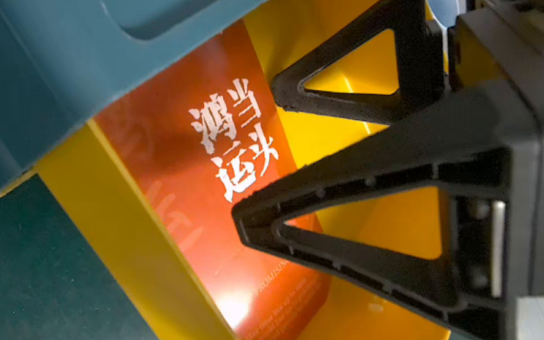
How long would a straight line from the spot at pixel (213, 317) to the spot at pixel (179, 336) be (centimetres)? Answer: 3.6 cm
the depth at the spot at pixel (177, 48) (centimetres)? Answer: 8.9 cm
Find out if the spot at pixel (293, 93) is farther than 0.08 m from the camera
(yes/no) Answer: Yes
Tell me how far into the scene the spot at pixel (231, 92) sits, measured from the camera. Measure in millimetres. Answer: 190 mm
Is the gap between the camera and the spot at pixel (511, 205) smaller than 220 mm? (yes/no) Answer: Yes
